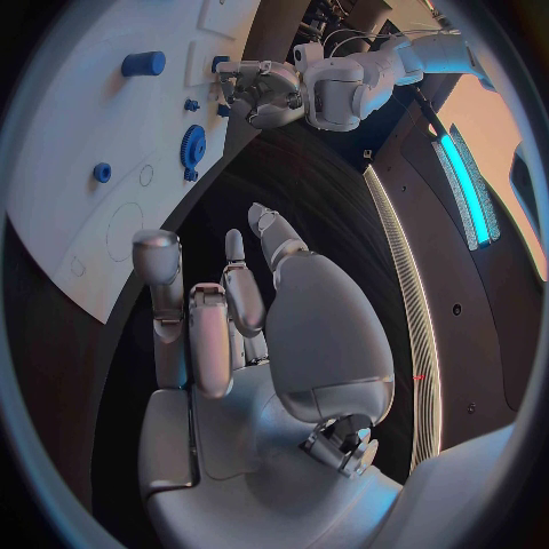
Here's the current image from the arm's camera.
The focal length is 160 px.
If I drew a straight line from the point at 395,303 to the gear seen at 192,144, how long would it be?
=> 152.7 cm
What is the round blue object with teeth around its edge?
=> A gear
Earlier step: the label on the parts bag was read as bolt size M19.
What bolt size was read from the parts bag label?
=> The bolt size on the label was M19.
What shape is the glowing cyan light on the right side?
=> It is a long, narrow strip.
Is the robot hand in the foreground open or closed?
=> Open
Depth estimate for the point at 395,303, please.
=> 106.7 cm
